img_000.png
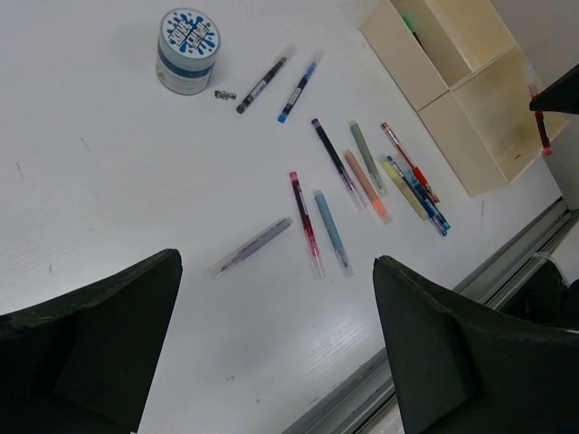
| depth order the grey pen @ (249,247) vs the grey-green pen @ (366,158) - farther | grey-green pen |
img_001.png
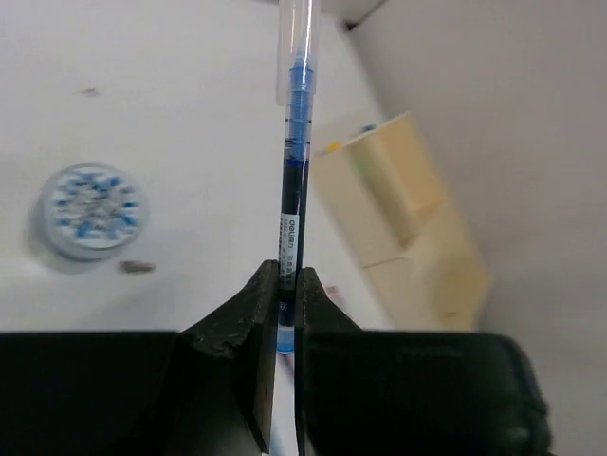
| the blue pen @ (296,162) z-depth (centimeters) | 13.2 |
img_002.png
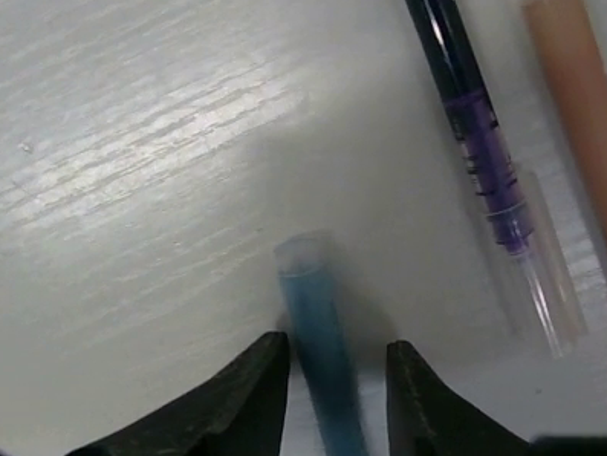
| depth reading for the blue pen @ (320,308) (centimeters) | 14.4 |
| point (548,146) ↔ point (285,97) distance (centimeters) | 5.9 |
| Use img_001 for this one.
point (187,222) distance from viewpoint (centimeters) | 37.6 |
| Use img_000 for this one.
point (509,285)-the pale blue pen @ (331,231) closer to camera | pale blue pen @ (331,231) |
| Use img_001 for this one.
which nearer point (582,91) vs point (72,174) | point (72,174) |
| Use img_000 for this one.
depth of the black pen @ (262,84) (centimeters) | 46.7 |
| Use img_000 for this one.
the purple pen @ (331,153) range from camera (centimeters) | 48.8 |
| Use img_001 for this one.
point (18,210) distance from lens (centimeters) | 27.9 |
